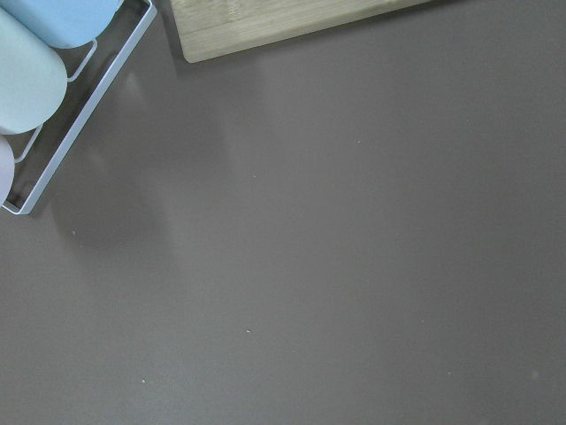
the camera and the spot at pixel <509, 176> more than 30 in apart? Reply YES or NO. NO
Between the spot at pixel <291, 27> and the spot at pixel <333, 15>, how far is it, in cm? 3.8 cm
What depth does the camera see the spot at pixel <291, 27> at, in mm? 357 mm
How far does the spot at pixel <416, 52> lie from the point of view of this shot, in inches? 14.6 in
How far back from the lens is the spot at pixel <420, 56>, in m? 0.370 m
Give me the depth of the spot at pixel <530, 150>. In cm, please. 37.0 cm
